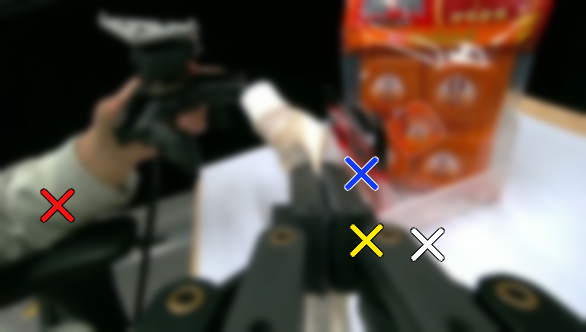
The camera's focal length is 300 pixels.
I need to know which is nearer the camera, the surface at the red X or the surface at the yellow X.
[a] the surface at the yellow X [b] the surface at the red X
[a] the surface at the yellow X
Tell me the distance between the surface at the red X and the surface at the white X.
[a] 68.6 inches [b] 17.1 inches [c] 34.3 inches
[b] 17.1 inches
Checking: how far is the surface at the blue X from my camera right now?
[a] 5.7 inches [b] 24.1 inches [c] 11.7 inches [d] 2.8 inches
[c] 11.7 inches
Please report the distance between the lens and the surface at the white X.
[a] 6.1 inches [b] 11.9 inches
[b] 11.9 inches
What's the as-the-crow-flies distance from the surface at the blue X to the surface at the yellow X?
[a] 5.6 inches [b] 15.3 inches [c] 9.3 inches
[c] 9.3 inches
